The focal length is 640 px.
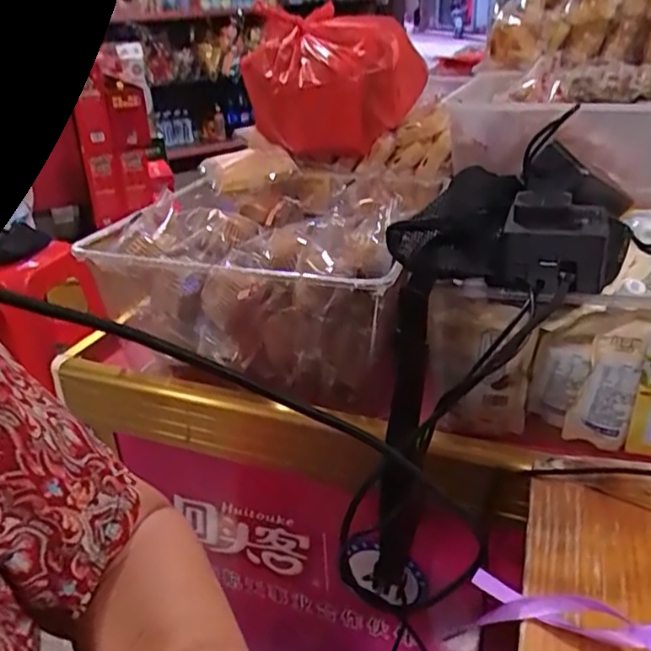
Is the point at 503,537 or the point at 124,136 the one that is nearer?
the point at 503,537

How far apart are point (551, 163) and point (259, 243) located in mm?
290

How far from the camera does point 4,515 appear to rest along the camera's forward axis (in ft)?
0.852

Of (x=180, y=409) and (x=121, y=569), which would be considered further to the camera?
(x=180, y=409)

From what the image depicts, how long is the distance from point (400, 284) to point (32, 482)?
0.958 feet

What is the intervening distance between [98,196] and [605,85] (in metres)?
2.009

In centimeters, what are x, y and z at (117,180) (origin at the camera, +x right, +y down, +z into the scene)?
(-76.1, -53.0, 233.7)

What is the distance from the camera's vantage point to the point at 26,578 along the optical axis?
27.5cm

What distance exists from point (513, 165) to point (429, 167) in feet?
0.513

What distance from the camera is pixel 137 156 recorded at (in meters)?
2.296

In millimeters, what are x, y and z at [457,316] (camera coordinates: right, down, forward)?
(102, -7, 490)

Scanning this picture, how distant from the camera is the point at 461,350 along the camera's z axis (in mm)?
514

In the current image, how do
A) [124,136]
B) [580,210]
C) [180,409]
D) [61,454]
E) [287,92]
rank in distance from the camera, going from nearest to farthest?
[61,454]
[580,210]
[180,409]
[287,92]
[124,136]

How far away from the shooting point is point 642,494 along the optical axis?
0.403 m

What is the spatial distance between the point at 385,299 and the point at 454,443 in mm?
127

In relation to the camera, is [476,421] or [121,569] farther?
[476,421]

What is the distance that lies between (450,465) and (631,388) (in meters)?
0.149

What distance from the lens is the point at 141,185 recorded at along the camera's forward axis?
231.8cm

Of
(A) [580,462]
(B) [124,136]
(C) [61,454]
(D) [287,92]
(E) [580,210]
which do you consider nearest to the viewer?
(C) [61,454]

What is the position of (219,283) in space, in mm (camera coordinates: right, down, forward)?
(-95, -37, 570)

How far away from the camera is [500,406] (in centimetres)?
51.4

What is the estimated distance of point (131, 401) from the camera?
610 mm

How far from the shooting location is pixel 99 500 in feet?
0.995
